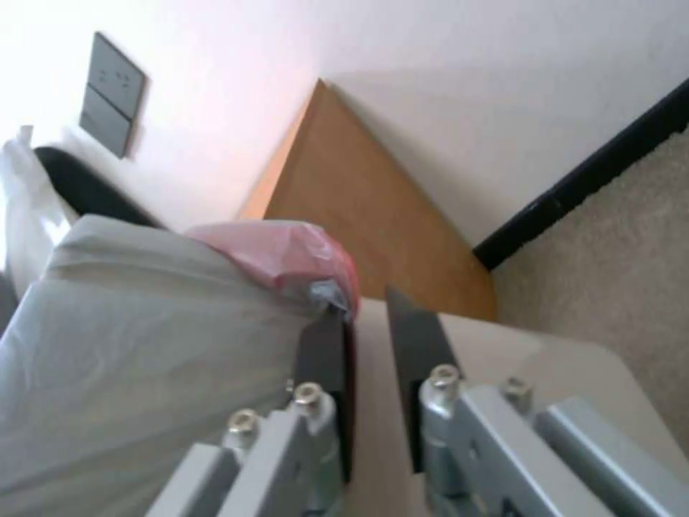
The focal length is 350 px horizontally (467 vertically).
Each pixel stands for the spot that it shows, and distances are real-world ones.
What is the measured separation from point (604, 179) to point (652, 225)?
0.097 m

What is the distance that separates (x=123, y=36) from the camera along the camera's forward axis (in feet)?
1.908

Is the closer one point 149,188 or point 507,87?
point 507,87

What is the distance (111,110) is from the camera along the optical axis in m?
0.658

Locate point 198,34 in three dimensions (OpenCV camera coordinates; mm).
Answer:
(-239, -273, 559)

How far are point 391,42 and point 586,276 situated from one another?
40.0 centimetres

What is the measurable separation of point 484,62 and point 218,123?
0.456m

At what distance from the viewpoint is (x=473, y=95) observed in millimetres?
533

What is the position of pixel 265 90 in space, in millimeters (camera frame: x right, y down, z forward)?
(-136, -215, 588)

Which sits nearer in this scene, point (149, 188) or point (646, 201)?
point (646, 201)

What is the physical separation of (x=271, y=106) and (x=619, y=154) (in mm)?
561

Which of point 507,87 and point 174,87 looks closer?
point 507,87

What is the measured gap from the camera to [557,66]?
0.493 meters

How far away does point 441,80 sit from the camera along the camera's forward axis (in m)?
0.530

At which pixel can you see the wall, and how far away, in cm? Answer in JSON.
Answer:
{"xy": [216, 87], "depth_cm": 60.1}

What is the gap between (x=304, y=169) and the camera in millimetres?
433

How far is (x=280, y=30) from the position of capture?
20.99 inches

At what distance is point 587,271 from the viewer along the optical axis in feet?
1.748
